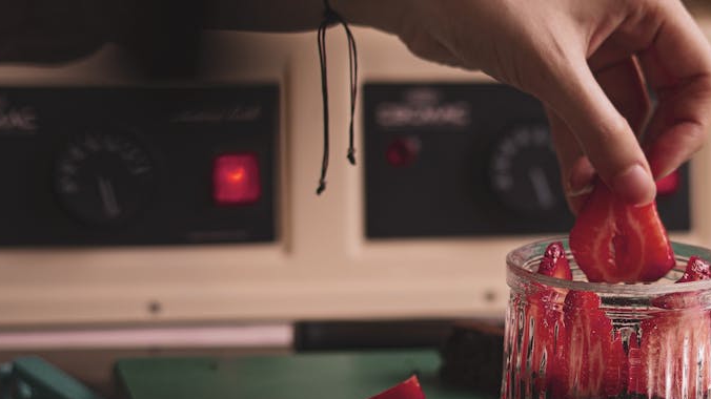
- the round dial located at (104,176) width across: 4.7 centimeters.
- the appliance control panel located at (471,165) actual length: 15.9 centimeters.
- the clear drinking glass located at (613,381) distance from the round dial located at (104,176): 37.6 centimeters.
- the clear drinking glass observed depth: 79.4 centimeters.
